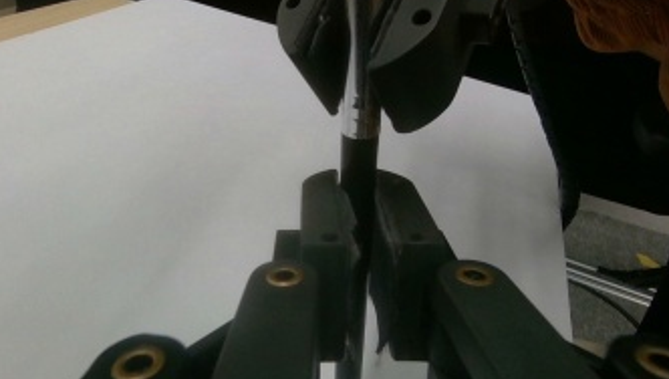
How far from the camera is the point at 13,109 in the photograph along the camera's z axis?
0.30m

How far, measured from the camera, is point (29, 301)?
7.57 inches

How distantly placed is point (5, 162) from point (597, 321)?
130.6 centimetres

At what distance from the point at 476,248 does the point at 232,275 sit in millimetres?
149

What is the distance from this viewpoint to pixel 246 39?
1.582 feet

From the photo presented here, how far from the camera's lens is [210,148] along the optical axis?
1.019 feet

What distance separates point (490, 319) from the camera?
6.2cm

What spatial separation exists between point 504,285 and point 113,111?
33.0cm

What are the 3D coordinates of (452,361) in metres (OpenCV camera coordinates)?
(0.019, 0.027, 0.071)

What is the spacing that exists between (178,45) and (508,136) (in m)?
0.34

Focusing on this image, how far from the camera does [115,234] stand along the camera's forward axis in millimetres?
232

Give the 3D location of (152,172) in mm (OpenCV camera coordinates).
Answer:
(-119, -11, 278)

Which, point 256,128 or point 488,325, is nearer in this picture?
point 488,325

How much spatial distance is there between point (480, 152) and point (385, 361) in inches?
8.76

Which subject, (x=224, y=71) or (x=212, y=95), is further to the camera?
(x=224, y=71)

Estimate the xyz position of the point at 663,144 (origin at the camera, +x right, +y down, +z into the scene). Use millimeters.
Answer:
(246, -34, 337)

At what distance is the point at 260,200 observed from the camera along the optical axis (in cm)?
27.7

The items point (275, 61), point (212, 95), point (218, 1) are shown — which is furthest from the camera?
point (218, 1)

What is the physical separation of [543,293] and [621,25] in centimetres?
14.4

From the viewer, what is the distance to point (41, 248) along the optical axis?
216 millimetres

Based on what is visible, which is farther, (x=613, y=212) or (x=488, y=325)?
(x=613, y=212)

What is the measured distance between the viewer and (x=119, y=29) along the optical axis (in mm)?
447

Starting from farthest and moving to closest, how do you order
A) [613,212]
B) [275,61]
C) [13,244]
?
1. [613,212]
2. [275,61]
3. [13,244]
